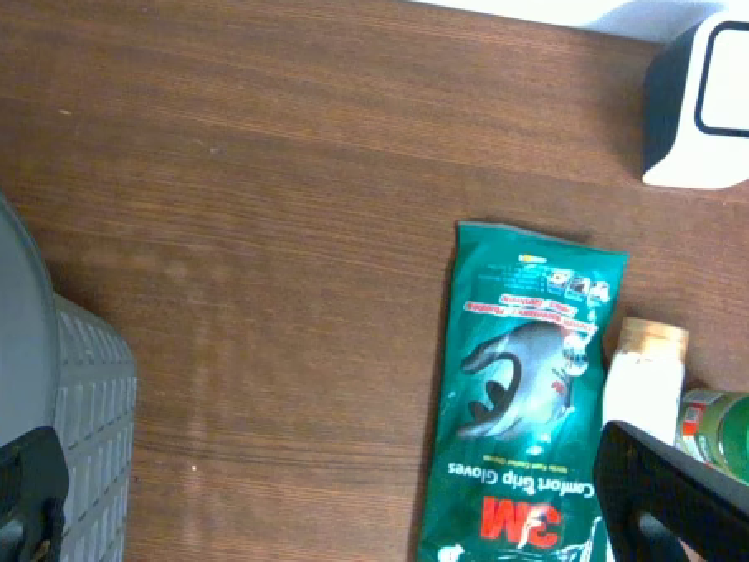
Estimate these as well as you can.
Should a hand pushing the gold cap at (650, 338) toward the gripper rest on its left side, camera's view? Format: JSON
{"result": "no"}
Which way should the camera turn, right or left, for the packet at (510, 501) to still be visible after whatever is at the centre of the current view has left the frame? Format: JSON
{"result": "right"}
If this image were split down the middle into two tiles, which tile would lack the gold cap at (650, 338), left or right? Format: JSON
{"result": "left"}
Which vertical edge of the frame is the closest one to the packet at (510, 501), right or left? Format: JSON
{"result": "right"}
